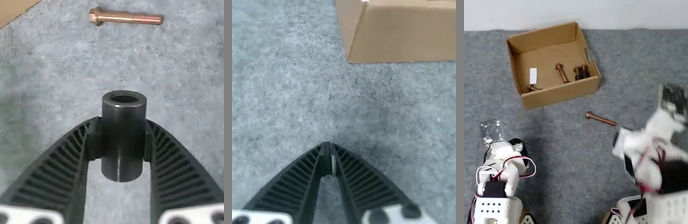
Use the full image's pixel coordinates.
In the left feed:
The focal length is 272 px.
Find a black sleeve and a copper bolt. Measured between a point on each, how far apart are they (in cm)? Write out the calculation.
Black sleeve: at (123, 136), depth ≈ 11.1 cm
Copper bolt: at (125, 16), depth ≈ 28.2 cm
Gap in the image plane ≈ 9.0 cm
Depth gap = 28.2 − 11.1 = 17.1 cm
Distance = √(gap in the image plane² + depth gap²) = √(9.0² + 17.1²) = 19.3 cm
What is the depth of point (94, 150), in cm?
11.2
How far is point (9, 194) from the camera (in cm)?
7.2
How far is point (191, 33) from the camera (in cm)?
27.2
